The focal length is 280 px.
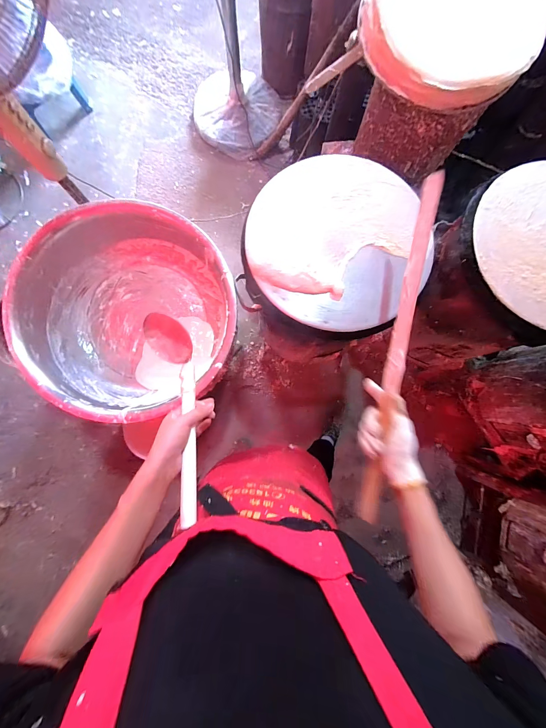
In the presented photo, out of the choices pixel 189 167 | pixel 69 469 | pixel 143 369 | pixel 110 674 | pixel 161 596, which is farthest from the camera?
pixel 189 167

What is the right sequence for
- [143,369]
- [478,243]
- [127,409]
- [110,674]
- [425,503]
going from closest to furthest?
[110,674], [425,503], [478,243], [127,409], [143,369]

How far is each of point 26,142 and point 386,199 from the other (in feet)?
2.61

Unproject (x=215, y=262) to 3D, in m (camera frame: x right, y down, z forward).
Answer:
(-0.142, -0.248, 0.682)

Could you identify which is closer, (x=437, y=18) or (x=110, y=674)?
(x=110, y=674)

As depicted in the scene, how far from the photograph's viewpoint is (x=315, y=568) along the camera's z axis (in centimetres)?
24.4

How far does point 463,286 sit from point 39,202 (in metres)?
1.96

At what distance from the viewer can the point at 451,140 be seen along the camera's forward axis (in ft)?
2.36

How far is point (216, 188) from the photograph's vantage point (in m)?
1.46

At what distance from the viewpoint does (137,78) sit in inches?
60.74

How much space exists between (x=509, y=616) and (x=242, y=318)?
54.27 inches

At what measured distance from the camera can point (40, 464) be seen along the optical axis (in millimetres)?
1236

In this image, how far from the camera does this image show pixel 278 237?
1.827ft

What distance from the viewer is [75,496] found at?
124.8 cm

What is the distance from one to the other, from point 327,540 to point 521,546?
3.396 feet

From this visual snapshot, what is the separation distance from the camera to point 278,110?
1.50 m

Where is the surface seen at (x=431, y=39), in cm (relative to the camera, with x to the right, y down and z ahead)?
(32.4, -66.5, 57.0)

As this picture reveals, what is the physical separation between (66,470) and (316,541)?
4.628 feet

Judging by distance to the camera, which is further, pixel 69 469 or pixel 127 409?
pixel 69 469

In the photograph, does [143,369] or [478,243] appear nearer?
[478,243]

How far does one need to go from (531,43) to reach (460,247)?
0.44 meters

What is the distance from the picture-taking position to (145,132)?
151.4 centimetres

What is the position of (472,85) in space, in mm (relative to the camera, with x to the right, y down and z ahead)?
(406, -567, 566)
